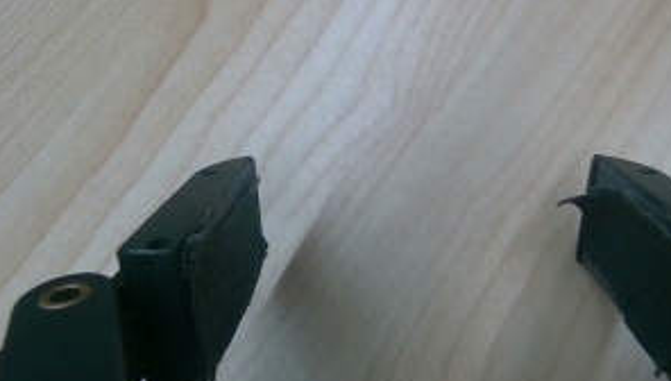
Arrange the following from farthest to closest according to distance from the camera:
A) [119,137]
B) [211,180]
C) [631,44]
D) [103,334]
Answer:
[119,137] > [631,44] > [211,180] > [103,334]

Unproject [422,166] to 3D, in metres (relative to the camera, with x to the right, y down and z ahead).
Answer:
(0.021, -0.006, 0.115)

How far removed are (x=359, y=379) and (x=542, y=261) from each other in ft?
0.15

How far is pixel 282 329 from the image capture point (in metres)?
0.11

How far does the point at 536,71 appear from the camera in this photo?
0.12 meters

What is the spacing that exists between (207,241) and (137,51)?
0.09 meters

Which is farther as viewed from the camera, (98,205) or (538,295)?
(98,205)

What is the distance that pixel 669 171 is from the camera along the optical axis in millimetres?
102

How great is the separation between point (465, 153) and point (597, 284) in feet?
0.13

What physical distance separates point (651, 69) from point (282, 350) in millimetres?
108

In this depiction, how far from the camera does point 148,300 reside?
0.07 m

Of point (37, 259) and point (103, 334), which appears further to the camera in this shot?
point (37, 259)

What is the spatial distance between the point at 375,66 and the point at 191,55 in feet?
0.17

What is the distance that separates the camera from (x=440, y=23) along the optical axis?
0.420 feet

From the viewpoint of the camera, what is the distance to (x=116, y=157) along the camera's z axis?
0.13 m

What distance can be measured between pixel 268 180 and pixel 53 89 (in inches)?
2.84

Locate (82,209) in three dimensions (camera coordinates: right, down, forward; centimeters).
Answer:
(-6.3, 0.5, 13.0)

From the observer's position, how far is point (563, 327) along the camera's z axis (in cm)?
9.6

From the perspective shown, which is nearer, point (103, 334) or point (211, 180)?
point (103, 334)

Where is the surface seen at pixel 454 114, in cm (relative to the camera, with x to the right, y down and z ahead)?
(2.9, -1.8, 11.8)

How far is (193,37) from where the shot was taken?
14.3 centimetres

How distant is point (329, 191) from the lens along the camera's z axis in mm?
118

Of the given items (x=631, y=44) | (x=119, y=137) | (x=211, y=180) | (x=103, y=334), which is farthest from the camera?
(x=119, y=137)
